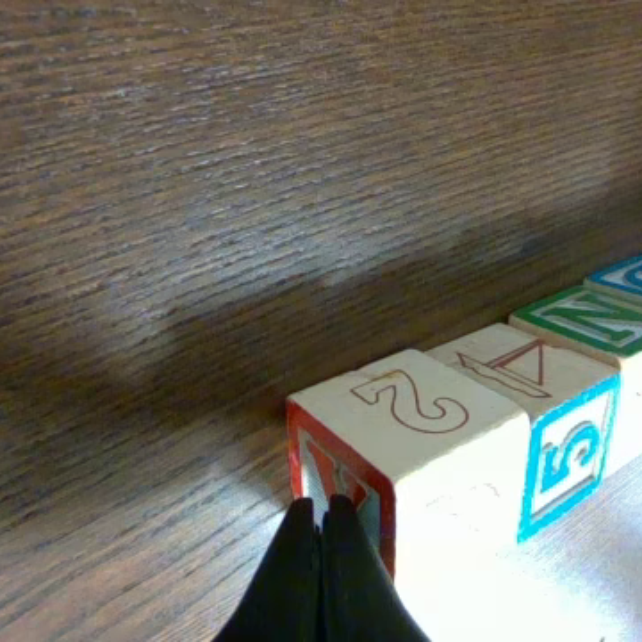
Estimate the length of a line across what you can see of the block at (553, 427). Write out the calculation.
Actual size ≈ 4.0 cm
Endpoints: (504, 324), (587, 496)
Apparent size = √((587 − 504)² + (496 − 324)²) = 191 px
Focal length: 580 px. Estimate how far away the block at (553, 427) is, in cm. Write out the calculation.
Depth = focal length × actual size / apparent size = 580 × 4.0 / 191 = 12.1 cm
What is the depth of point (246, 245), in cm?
9.1
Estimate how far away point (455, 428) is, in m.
0.093
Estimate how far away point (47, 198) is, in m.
0.072
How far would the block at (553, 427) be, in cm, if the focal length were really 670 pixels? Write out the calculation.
Depth = focal length × actual size / apparent size = 670 × 4.0 / 191 = 14.0 cm
